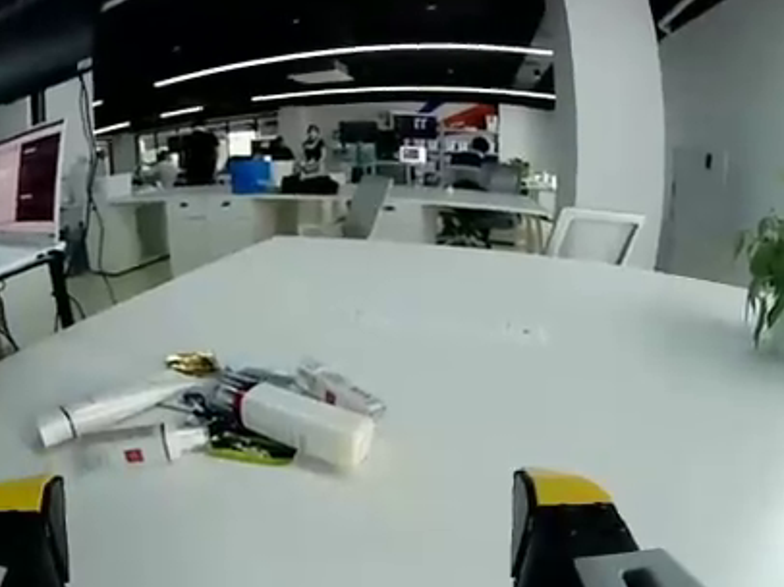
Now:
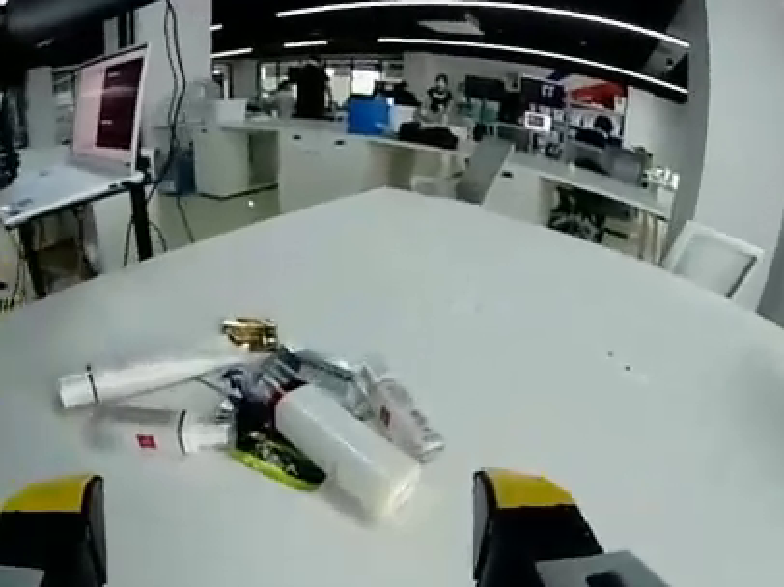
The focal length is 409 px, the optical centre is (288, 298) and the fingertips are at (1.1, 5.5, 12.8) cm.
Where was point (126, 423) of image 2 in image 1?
[114, 442]
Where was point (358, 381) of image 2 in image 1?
[298, 380]
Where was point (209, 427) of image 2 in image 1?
[188, 432]
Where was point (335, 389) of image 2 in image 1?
[281, 390]
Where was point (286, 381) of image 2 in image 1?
[242, 385]
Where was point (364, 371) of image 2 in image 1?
[300, 371]
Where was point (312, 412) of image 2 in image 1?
[273, 402]
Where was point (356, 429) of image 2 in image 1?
[314, 406]
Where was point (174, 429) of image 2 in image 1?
[158, 438]
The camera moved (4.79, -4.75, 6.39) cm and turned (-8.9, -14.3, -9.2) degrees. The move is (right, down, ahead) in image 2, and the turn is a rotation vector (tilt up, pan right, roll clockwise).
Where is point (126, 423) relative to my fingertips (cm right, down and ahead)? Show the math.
Same point in image 1: (114, 442)
Lens distortion: too large to triangulate
Depth by eye ≈ 29.8 cm
Right of the camera ≈ -12.9 cm
Down from the camera ≈ 10.0 cm
From the fingertips = (right, down, depth) - fingertips = (-12.9, 10.0, 29.8) - (1.1, 5.5, 12.8) = (-14.0, 4.5, 17.0) cm
Between the fingers? no
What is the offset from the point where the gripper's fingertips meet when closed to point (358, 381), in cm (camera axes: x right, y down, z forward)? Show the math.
Same point in image 1: (298, 380)
Lens distortion: small
Corrected for the turn = (298, 380) rotated by (8.9, 14.3, 9.2) degrees = (393, 326)
Disparity in y = 326 - 381 = -55 px
Pixels from centre = 326 - 298 = 28 px
Depth = (focal length * move down - pixels from centre * move ahead) / disparity = (409 * (-4.75) - 28 * 6.39) / (-55) = (-1942.75 - 178.92) / (-55) = -2121.67 / (-55) = 38.6 cm
Right of the camera ≈ 6.7 cm
Down from the camera ≈ 8.0 cm
From the fingertips = (right, down, depth) - fingertips = (6.7, 8.0, 38.6) - (1.1, 5.5, 12.8) = (5.6, 2.5, 25.8) cm
Between the fingers? no
